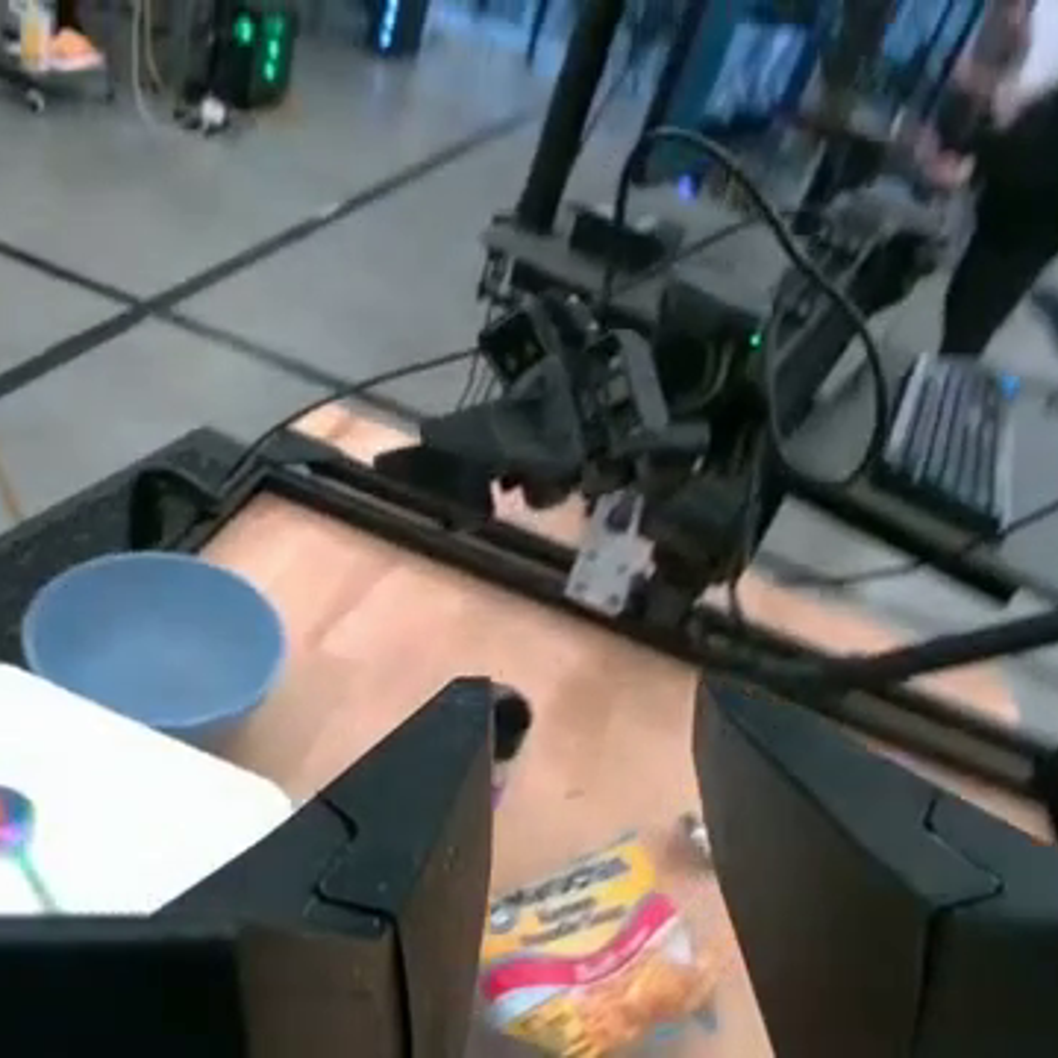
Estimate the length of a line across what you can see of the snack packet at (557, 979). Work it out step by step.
True size ~ 12.1 cm
Opposite edges: (489, 1012), (683, 920)
Apparent size = sqrt((683 - 489)**2 + (1012 - 920)**2) = 215 px
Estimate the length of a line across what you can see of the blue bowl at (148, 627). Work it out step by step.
True size ~ 14.9 cm
Opposite edges: (45, 588), (273, 683)
Apparent size = sqrt((273 - 45)**2 + (683 - 588)**2) = 247 px
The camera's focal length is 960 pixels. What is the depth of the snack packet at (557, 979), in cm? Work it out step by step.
Distance from the camera = focal length * true size / apparent size = 960 * 12.1 / 215 = 54.0 cm
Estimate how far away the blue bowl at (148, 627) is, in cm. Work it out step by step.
Distance from the camera = focal length * true size / apparent size = 960 * 14.9 / 247 = 57.9 cm
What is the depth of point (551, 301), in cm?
52.9
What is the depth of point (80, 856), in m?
0.48
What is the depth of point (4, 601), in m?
1.00
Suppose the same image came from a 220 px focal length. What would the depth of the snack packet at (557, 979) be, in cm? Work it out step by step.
Distance from the camera = focal length * true size / apparent size = 220 * 12.1 / 215 = 12.4 cm
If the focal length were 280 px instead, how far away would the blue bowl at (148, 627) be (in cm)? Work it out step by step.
Distance from the camera = focal length * true size / apparent size = 280 * 14.9 / 247 = 16.9 cm
